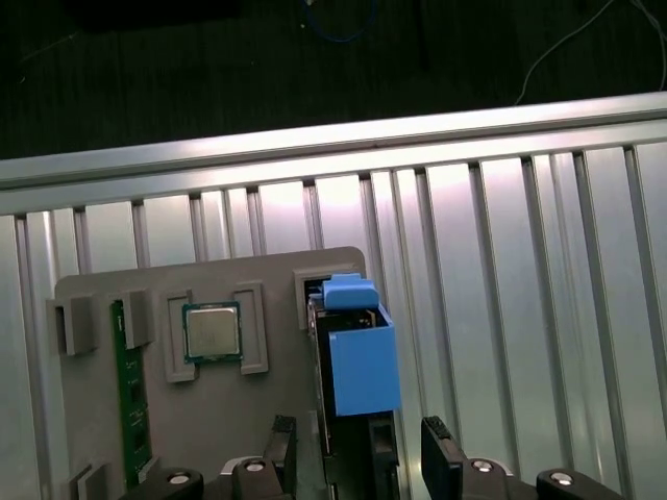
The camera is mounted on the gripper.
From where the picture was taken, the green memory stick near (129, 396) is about 25.1 cm away.
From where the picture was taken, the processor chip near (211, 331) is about 26.1 cm away.
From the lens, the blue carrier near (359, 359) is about 12.8 cm away.
